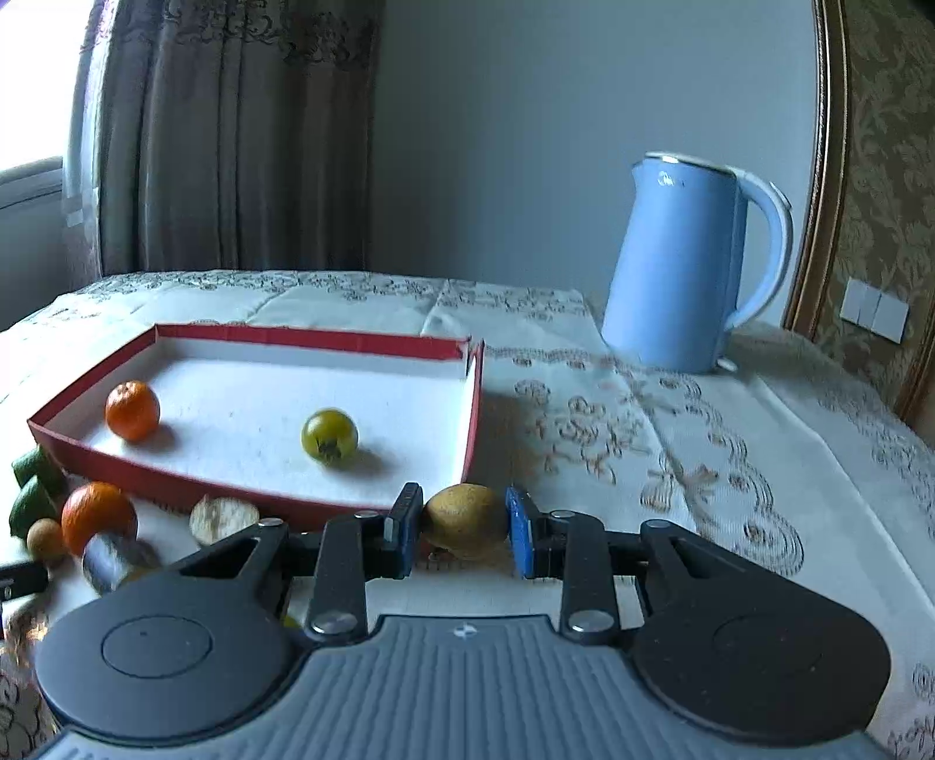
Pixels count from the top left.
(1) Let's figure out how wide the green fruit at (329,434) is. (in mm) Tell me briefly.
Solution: The green fruit at (329,434): about 32 mm.
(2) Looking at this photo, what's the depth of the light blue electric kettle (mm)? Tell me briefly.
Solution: 413 mm, roughly.
